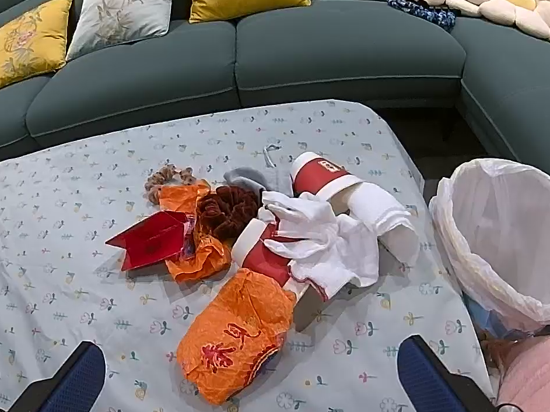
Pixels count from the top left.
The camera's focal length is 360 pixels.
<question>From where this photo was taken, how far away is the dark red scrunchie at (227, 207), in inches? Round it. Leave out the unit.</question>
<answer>18</answer>
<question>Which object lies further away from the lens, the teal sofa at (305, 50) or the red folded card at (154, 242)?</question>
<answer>teal sofa</answer>
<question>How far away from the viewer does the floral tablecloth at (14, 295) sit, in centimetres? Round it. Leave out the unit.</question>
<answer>43</answer>
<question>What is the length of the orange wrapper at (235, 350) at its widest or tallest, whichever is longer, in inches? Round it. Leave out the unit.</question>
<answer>5</answer>
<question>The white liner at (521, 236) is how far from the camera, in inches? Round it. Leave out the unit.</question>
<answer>18</answer>
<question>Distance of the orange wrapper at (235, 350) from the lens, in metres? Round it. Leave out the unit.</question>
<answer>0.32</answer>
